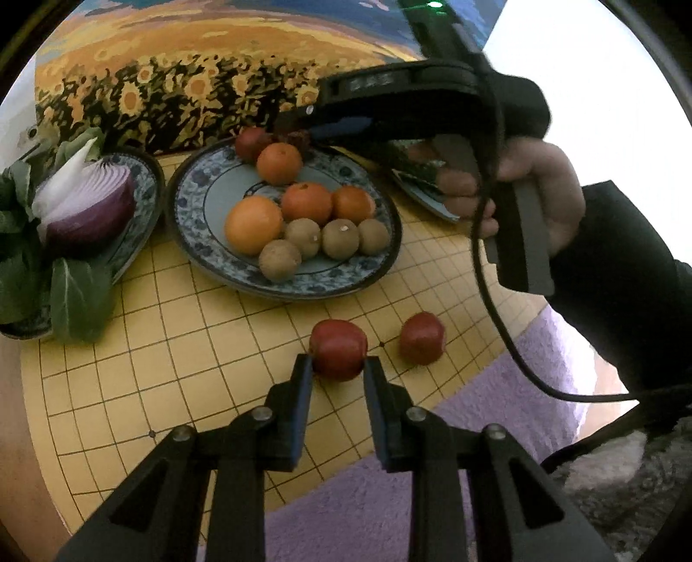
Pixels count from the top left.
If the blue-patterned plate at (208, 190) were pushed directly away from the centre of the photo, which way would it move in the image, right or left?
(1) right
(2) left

2

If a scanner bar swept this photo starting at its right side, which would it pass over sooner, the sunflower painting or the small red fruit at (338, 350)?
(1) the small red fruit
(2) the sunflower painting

1

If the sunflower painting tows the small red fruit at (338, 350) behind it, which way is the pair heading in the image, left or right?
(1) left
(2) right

1

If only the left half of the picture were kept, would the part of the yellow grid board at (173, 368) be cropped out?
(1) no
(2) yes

1

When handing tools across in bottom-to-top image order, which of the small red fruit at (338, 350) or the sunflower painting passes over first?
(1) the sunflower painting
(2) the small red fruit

2

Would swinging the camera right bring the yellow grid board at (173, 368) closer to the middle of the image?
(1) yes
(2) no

2

